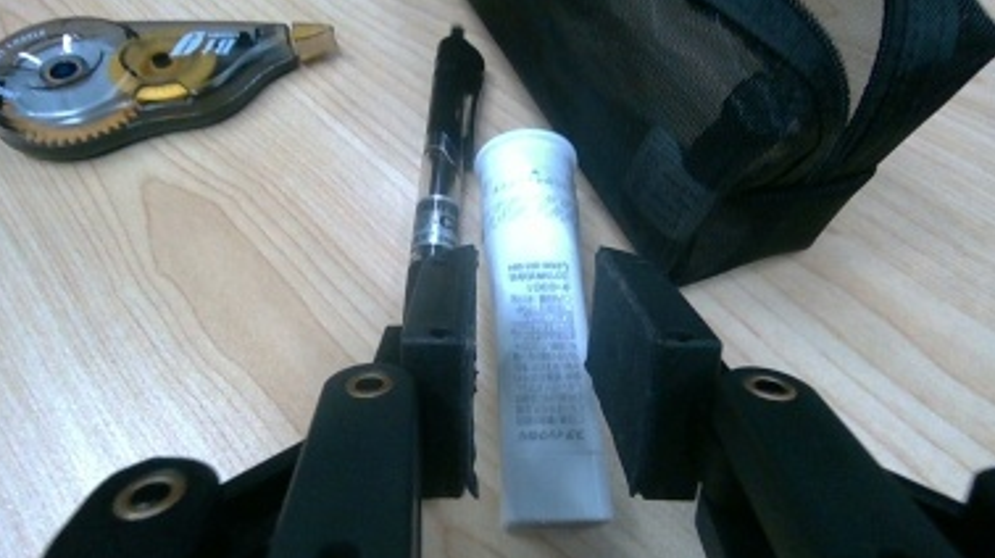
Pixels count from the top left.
Operator: Compare the depth of the white tube and the correction-tape roller; which is closer to the camera?
Robot: The white tube
Operator: In this picture, how far from the camera is the black pen? No need to be exact.
Robot: 16 centimetres
